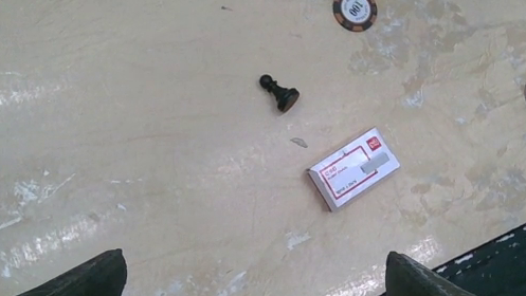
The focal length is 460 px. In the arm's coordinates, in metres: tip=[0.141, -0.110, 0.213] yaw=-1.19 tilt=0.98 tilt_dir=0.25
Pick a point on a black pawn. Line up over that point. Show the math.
Black pawn: pixel (287, 94)
Spot straight below the gripper: (217, 249)
Offset right in the image ~ 0.050 m
Offset up in the image ~ 0.120 m
Image right, in the arm's axes = (cos(yaw), sin(yaw)) = (cos(-1.19), sin(-1.19)) = (0.372, -0.928)
Image up, in the arm's axes = (-sin(yaw), cos(yaw)) = (0.928, 0.372)
Move = offset right * image right + offset up * image up = 0.050 * (0.372, -0.928) + 0.120 * (0.928, 0.372) = (0.130, -0.002) m
New position = tip + move = (0.141, -0.110) + (0.130, -0.002) = (0.271, -0.112) m
Distance to move = sqrt(0.130**2 + (-0.002)**2) = 0.130 m
Lined up before moving (within 0.02 m)? 0.130 >= 0.02, so no
